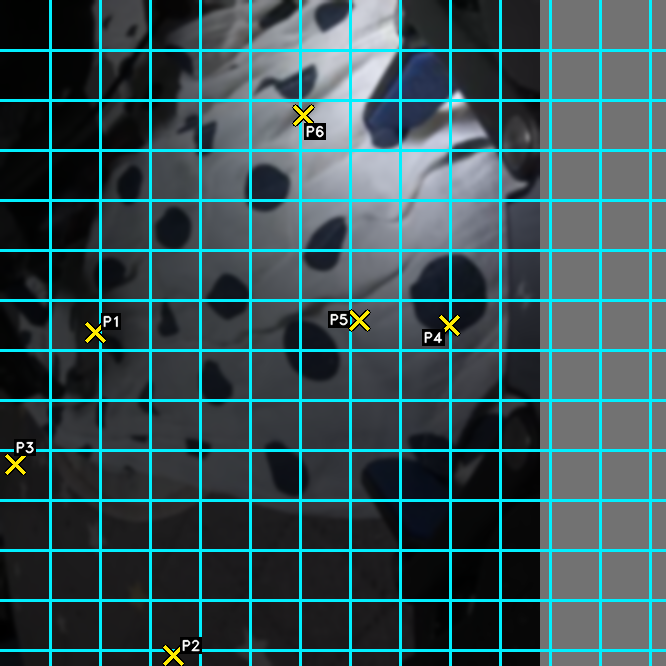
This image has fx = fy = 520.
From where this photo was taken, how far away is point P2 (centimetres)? The depth is 24.8 centimeters.
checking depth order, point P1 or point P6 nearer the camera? Point P6 is closest.
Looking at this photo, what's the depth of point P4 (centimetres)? The camera is 14.3 centimeters from point P4.
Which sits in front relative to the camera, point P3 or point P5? Point P5 is closer.
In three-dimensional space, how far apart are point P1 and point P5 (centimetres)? I'd say 19.5 centimeters.
